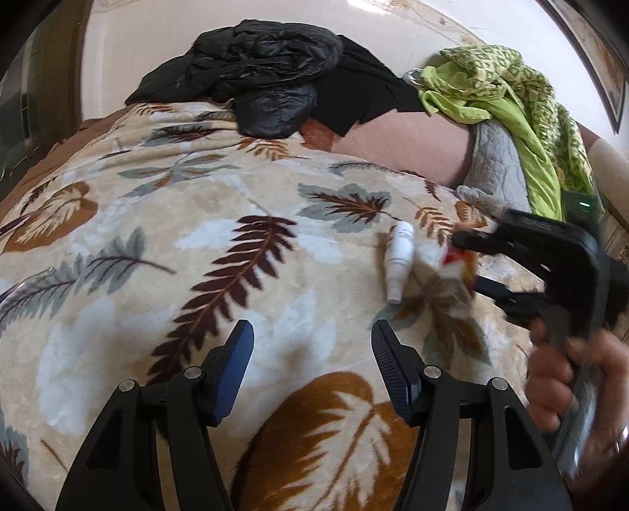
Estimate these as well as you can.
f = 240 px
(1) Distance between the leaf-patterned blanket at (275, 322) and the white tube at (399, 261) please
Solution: Around 0.134 m
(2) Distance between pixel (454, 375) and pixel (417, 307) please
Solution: Around 0.079 m
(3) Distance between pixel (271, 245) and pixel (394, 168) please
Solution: Around 0.467 m
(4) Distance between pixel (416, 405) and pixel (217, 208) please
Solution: Around 0.240 m
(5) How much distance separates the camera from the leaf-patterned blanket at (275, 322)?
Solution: Around 0.176 m
